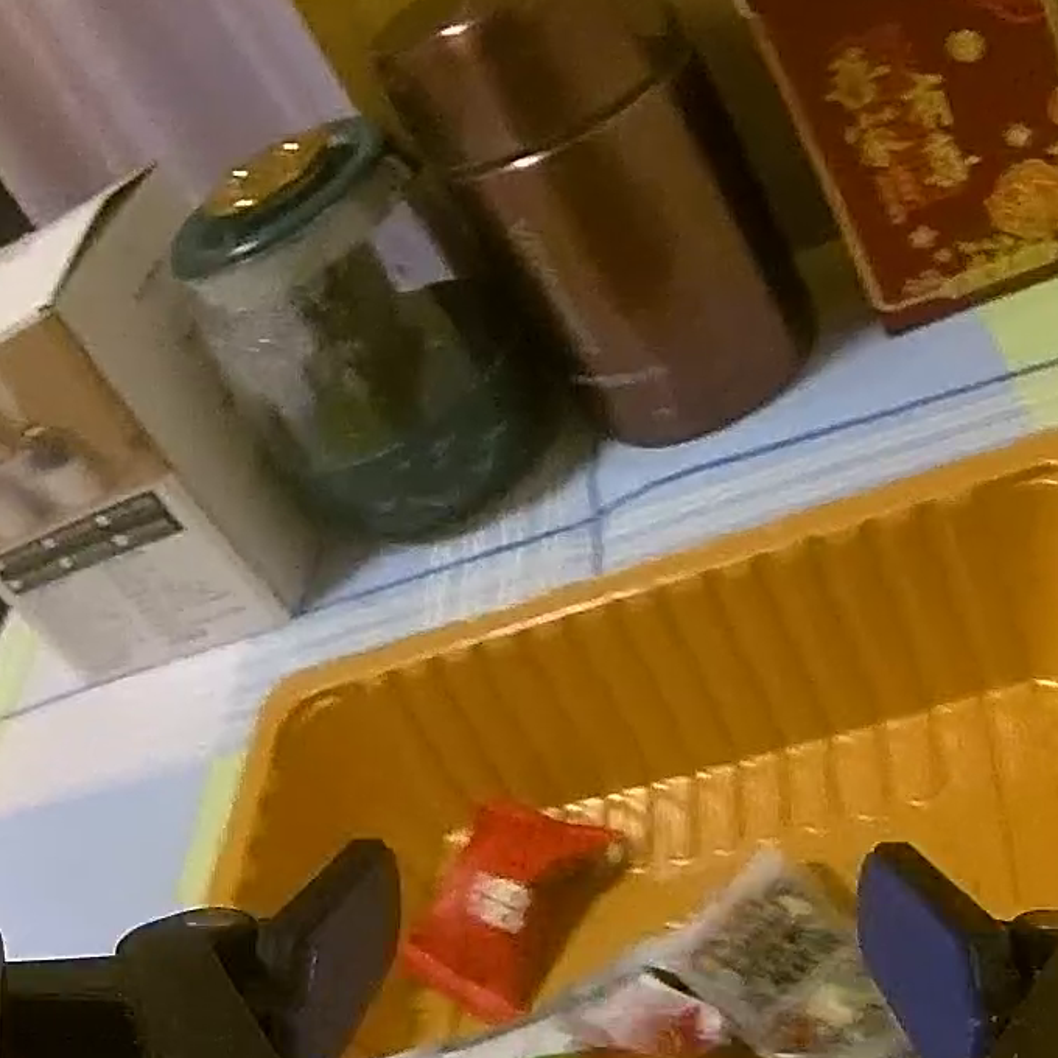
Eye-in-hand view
In the frame, the red candy wrapper located at <489, 938> relative to the orange plastic tray located at <963, 665> is on the left.
If the robot picked up the white box located at <49, 405>, it would carry it to the red candy wrapper located at <489, 938> by moving it to the right in the frame.
The vertical direction in the picture that takes the red candy wrapper located at <489, 938> to the white box located at <49, 405> is up.
The red candy wrapper located at <489, 938> is the target; the vertical direction the orange plastic tray located at <963, 665> needs to travel in the image is down.
